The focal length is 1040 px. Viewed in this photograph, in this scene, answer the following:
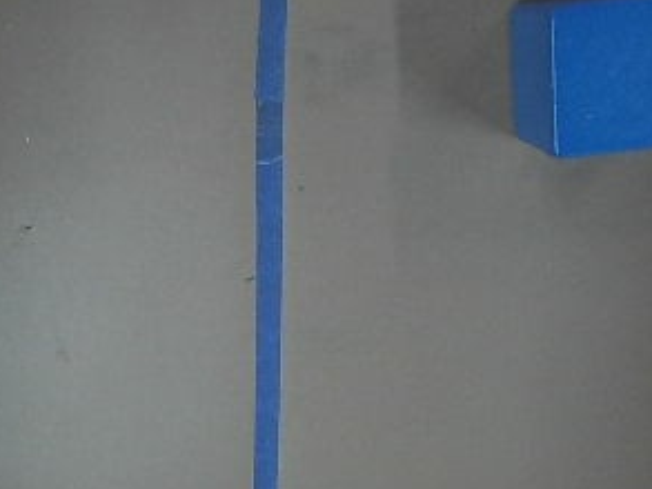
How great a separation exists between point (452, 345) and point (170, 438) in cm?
12.1

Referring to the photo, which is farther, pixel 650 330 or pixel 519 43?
pixel 650 330

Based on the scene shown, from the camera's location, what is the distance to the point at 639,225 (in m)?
0.414

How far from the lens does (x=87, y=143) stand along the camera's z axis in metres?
0.386

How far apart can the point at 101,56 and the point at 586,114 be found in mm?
171

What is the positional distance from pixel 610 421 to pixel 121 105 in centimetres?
23.5

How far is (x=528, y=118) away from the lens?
0.381 meters

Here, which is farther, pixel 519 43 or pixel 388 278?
pixel 388 278

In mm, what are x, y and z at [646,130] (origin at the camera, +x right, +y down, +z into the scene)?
(105, -37, 355)

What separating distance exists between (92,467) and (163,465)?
30 millimetres

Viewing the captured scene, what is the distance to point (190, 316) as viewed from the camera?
15.96 inches

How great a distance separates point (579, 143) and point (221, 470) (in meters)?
0.191

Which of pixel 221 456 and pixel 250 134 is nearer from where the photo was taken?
pixel 250 134

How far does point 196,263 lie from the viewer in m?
0.401

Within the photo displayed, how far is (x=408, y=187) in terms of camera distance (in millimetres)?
402

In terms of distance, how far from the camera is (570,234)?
0.413 m

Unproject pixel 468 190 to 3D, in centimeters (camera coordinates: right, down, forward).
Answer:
(5.4, -2.0, 40.5)

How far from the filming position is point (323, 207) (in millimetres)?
401

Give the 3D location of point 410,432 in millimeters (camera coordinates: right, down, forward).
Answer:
(35, 77, 426)

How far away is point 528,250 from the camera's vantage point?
412 millimetres
